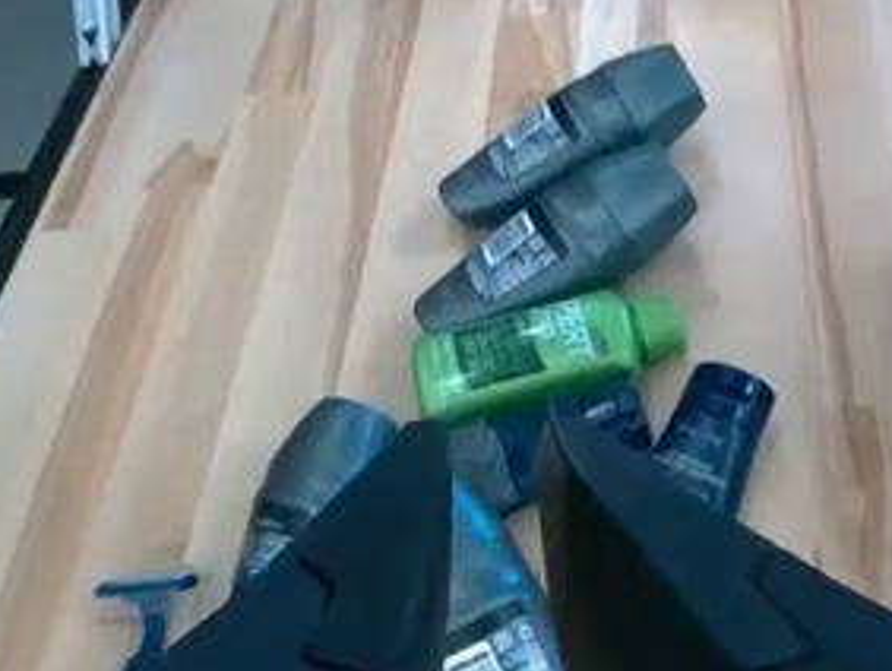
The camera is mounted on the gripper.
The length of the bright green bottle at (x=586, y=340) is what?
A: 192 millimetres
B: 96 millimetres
B

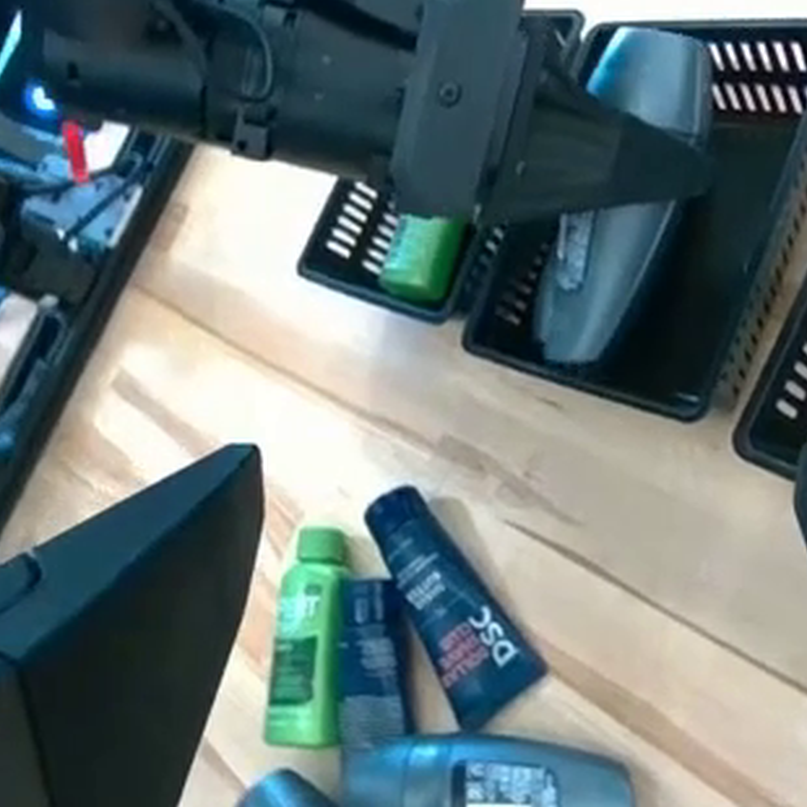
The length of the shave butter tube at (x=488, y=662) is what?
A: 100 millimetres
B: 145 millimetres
A

